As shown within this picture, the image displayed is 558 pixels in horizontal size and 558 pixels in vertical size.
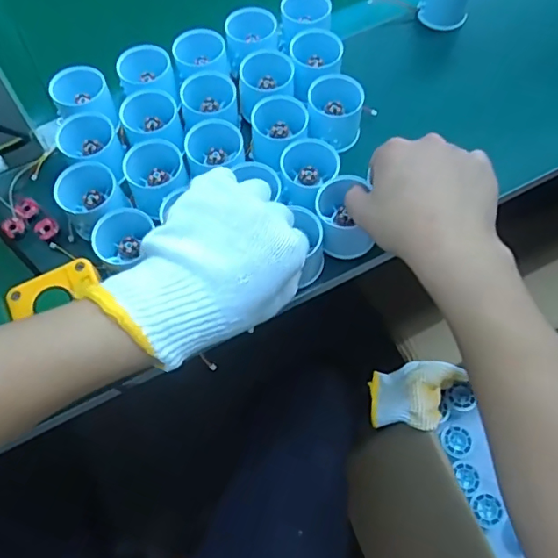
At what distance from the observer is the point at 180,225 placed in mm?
330

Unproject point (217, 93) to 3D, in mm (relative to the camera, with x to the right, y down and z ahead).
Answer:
(-60, -181, 509)

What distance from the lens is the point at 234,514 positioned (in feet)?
1.796

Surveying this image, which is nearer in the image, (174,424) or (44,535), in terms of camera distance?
(44,535)

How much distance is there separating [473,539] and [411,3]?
646 millimetres

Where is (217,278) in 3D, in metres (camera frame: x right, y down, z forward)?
(-0.038, 0.000, 0.321)

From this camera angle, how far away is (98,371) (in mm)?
294

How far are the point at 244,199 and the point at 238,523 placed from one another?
14.31 inches

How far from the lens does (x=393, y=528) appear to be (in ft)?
2.360

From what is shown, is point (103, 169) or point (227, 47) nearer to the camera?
point (103, 169)

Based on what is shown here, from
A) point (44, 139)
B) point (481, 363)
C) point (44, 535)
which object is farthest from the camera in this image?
point (44, 535)

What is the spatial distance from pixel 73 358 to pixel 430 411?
0.524 metres

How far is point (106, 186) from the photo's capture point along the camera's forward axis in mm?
463

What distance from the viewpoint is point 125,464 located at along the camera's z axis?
747mm

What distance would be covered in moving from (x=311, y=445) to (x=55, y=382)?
360 mm

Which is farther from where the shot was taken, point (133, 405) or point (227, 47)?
point (133, 405)

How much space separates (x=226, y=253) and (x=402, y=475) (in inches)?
20.48

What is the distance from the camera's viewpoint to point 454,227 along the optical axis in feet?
1.083

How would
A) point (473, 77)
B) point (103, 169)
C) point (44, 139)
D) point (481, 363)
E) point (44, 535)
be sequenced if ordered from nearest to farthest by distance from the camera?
point (481, 363) → point (103, 169) → point (44, 139) → point (473, 77) → point (44, 535)

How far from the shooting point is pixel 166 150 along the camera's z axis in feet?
1.542

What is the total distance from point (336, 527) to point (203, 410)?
34.1cm

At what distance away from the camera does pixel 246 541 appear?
20.74 inches

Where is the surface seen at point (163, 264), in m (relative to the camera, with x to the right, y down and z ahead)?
(-0.071, -0.009, 0.321)
